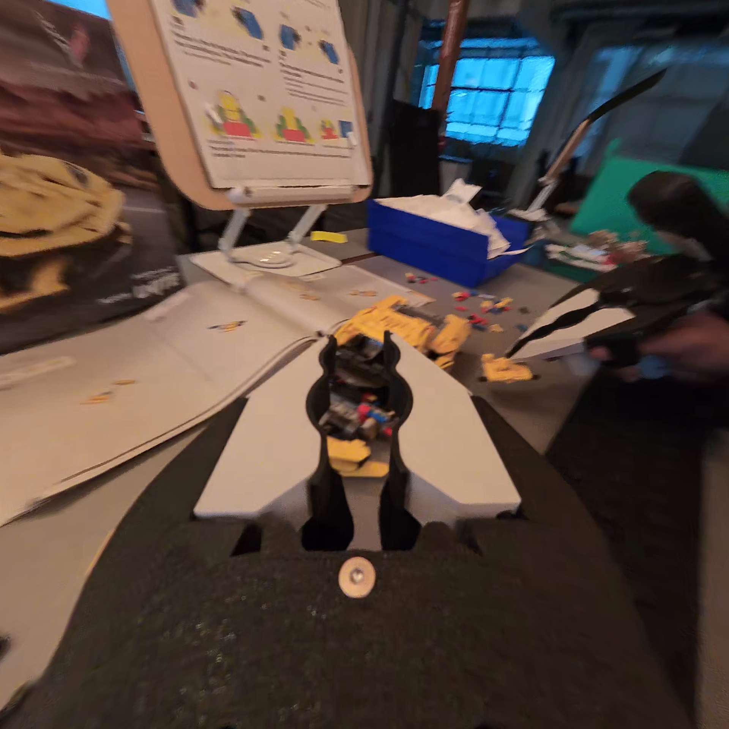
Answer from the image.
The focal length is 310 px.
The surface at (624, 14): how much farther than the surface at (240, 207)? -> About 3774 mm.
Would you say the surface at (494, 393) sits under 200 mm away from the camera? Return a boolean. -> False
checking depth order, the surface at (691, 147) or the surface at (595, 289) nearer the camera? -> I'd say the surface at (595, 289).
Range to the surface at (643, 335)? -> Somewhere near 250 mm.
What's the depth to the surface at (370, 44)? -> Its depth is about 4036 mm.
